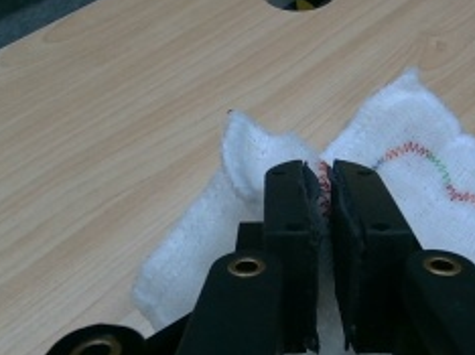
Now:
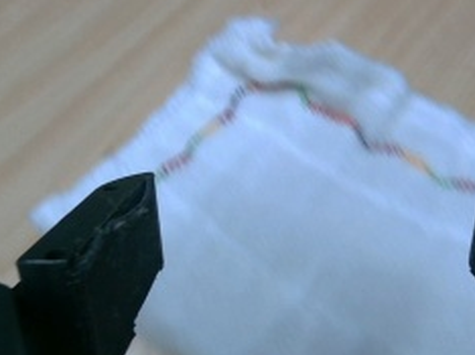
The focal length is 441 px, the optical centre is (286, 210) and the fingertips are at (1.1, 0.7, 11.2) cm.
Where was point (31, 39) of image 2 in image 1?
[182, 58]
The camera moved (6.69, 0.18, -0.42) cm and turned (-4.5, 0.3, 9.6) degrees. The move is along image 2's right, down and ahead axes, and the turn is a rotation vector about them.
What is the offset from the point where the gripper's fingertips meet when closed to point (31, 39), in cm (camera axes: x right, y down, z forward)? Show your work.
In image 1: (182, 58)
Lens distortion: small
With the camera's turn undone = (182, 58) rotated by (4.5, -0.3, -9.6) degrees = (149, 39)
Shift in x = 149 − 31 = 118 px
Pixels from centre = 149 − 286 = -137 px
Depth = (focal length × move right − pixels from centre × move ahead) ÷ shift = (441 × 6.69 − (-137) × (-0.42)) ÷ 118 = (2950.29 − 57.54) ÷ 118 = 2892.75 ÷ 118 = 24.5 cm
Right of the camera ≈ -14.3 cm
Down from the camera ≈ -9.6 cm
Offset = (right, down, depth) − fingertips = (-14.3, -9.6, 24.5) − (1.1, 0.7, 11.2) = (-15.4, -10.3, 13.3) cm
Would closing now pinch that exact spot? no
